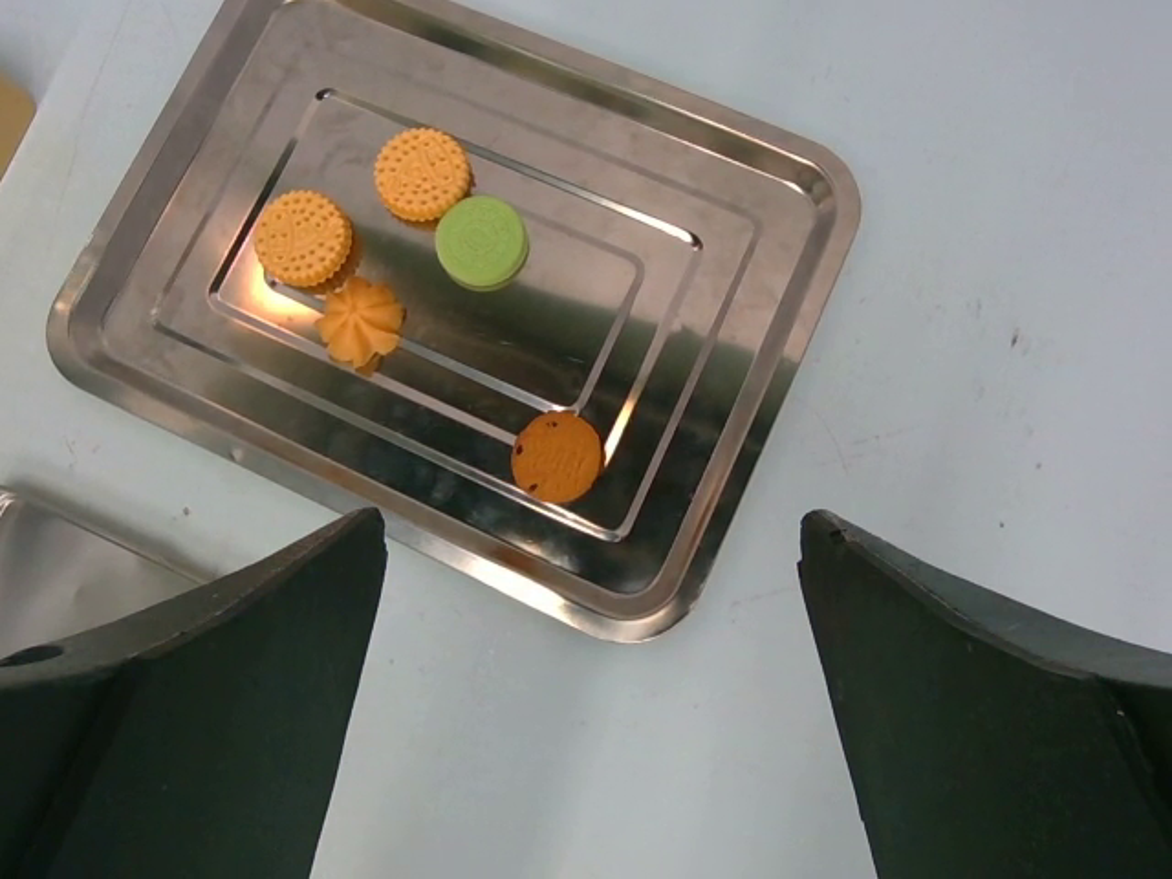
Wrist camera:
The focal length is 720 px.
The estimated width of the green cookie at (482, 238) is 4.4 centimeters.
A straight line from the small steel tray at (693, 227) to the orange cookie at (559, 447) would be 12.8 centimeters long.
The real width of the orange cookie at (559, 447) is roughly 4.2 centimeters.
In camera coordinates, the small steel tray at (693, 227) has a depth of 35.4 centimeters.
The green cookie at (482, 238) has a depth from the camera of 35.0 centimeters.
